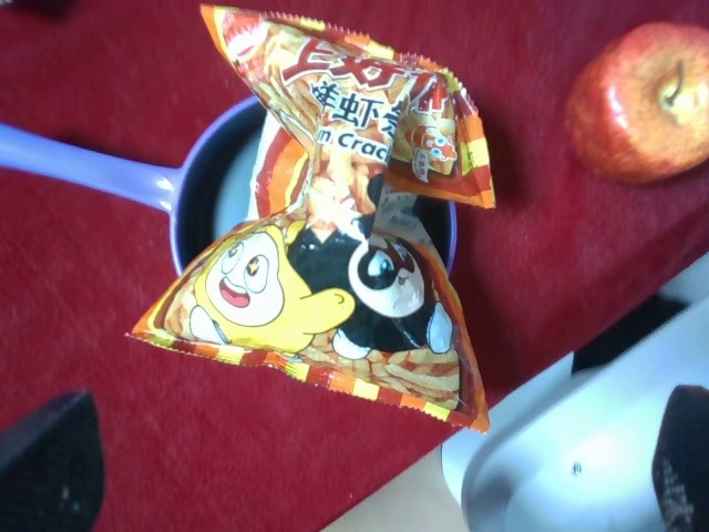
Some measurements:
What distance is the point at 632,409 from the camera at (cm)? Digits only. 54.2
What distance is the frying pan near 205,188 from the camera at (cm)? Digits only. 36.8
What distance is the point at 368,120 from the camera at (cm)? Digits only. 24.2
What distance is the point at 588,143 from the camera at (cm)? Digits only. 34.0
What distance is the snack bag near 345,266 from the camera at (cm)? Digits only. 24.5
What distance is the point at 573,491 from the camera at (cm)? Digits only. 54.1
